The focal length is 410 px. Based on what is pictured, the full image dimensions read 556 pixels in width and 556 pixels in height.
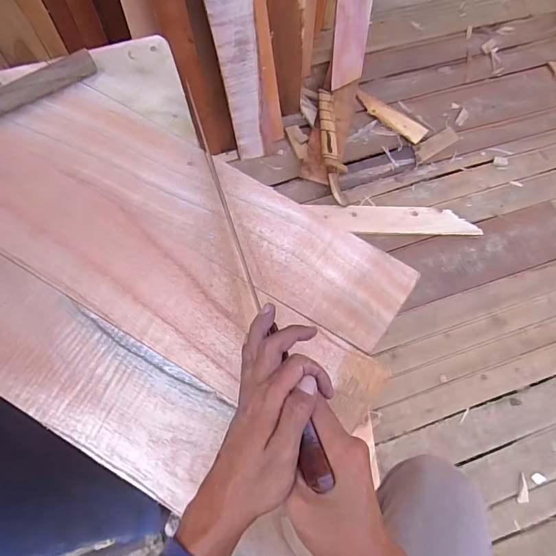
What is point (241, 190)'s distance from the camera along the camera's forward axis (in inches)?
20.00

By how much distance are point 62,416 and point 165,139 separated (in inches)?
13.58

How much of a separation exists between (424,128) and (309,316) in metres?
1.282

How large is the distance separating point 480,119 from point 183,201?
4.739 feet

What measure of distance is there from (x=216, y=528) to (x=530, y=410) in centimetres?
123.1

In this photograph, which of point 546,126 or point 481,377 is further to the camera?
point 546,126

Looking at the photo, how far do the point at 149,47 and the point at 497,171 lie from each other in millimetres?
1334

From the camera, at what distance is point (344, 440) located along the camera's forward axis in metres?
0.295

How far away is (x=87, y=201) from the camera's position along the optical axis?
48.3cm

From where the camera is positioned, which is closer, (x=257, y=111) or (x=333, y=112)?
(x=257, y=111)

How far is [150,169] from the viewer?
1.668ft

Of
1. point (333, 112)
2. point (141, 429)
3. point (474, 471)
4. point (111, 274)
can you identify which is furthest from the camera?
point (333, 112)

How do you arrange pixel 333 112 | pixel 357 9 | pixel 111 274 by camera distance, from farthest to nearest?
pixel 333 112, pixel 357 9, pixel 111 274

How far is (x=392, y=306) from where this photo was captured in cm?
47.3

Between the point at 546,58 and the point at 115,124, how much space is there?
1.968 m

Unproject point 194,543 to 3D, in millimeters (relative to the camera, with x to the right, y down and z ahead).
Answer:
(-56, 179, 274)

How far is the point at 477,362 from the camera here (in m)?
1.239

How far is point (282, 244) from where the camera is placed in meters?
0.488

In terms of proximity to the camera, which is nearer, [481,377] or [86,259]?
[86,259]

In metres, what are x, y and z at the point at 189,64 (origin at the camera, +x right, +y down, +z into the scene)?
(-0.246, -0.595, 1.130)

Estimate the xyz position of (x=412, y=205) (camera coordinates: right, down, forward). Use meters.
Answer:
(0.465, -0.251, 1.407)

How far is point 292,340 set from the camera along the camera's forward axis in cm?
33.2

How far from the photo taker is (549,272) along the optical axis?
4.437ft
